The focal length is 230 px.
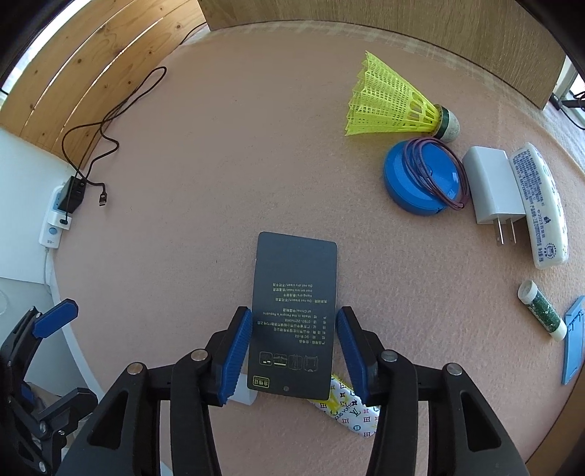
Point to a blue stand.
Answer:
(574, 344)

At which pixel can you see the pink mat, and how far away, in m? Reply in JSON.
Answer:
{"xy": [219, 165], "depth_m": 0.170}

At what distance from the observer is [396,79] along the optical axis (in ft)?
0.313

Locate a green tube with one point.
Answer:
[541, 311]

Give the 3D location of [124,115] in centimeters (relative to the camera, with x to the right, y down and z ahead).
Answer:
(-30.2, -24.6, 25.7)

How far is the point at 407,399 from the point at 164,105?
36.4 centimetres

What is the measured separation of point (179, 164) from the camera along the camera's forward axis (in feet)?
0.603

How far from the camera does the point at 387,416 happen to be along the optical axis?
4.9cm

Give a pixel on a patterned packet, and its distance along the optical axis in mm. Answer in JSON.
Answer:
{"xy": [351, 414], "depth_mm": 107}

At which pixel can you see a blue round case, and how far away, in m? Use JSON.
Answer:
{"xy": [421, 183], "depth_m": 0.112}

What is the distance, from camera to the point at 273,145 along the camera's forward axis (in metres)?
0.159

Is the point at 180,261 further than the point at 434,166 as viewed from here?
Yes

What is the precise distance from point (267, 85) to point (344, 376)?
25.3 centimetres

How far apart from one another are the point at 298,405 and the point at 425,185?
0.159 meters

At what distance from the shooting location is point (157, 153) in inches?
7.83

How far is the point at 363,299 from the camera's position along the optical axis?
0.127 metres

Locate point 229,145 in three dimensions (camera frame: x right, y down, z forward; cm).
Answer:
(-5.5, -9.2, 17.1)

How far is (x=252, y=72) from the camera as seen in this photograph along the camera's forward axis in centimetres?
18.6

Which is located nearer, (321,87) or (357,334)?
(357,334)

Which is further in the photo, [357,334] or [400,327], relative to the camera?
[400,327]

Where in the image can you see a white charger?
[492,190]

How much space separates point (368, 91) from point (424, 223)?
0.281 ft

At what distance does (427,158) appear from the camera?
115 millimetres
